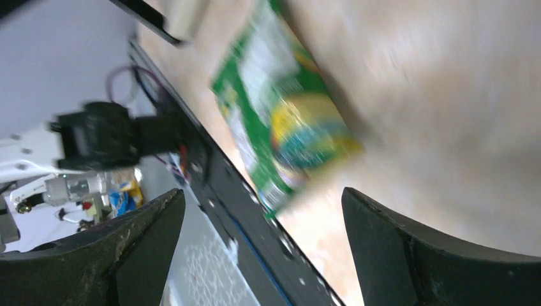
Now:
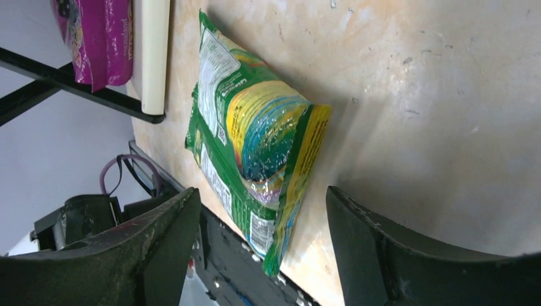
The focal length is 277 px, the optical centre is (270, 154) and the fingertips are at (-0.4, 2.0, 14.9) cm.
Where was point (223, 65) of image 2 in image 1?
[283, 62]
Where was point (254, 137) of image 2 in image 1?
[298, 140]
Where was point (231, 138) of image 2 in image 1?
[275, 128]
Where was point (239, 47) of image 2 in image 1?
[297, 41]
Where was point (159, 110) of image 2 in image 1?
[184, 34]
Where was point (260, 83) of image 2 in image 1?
[315, 100]
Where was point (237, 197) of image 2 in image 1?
[263, 167]
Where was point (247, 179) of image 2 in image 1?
[279, 162]
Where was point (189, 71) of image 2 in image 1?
[230, 15]
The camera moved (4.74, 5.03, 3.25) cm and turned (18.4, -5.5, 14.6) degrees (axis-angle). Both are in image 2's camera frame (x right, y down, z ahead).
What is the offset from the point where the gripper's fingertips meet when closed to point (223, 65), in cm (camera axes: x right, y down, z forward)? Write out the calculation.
Match in image 1: (283, 62)
Lens distortion: small
Corrected for the turn = (283, 62) rotated by (-18.4, 5.5, -14.6) degrees = (297, 149)
Shift in y = 149 − 65 = 84 px
Pixels from centre = 149 − 154 = -5 px
Depth = (focal length × move down − pixels from centre × move ahead) ÷ shift = (277 × 5.03 − (-5) × 3.25) ÷ 84 = (1393.31 − (-16.25)) ÷ 84 = 1409.56 ÷ 84 = 16.8 cm
Right of the camera = (x − centre x) × depth ÷ focal length = (223 − 270) × 16.8 ÷ 277 = -2.9 cm
Down from the camera = (y − centre y) × depth ÷ focal length = (65 − 154) × 16.8 ÷ 277 = -5.4 cm
Offset = (right, down, depth) − fingertips = (-2.9, -5.4, 16.8) − (-0.4, 2.0, 14.9) = (-2.5, -7.4, 1.9) cm
Is that point where the fingertips would close? no
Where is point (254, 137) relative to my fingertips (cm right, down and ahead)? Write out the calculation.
Match in image 1: (298, 140)
Lens distortion: small
Corrected for the turn = (298, 140) rotated by (-18.4, 5.5, -14.6) degrees = (334, 220)
Shift in y = 220 − 137 = 83 px
Pixels from centre = 220 − 154 = 66 px
Depth = (focal length × move down − pixels from centre × move ahead) ÷ shift = (277 × 5.03 − 66 × 3.25) ÷ 83 = (1393.31 − 214.5) ÷ 83 = 1178.81 ÷ 83 = 14.2 cm
Right of the camera = (x − centre x) × depth ÷ focal length = (254 − 270) × 14.2 ÷ 277 = -0.8 cm
Down from the camera = (y − centre y) × depth ÷ focal length = (137 − 154) × 14.2 ÷ 277 = -0.9 cm
Offset = (right, down, depth) − fingertips = (-0.8, -0.9, 14.2) − (-0.4, 2.0, 14.9) = (-0.4, -2.9, -0.7) cm
Is that point where the fingertips would close? no
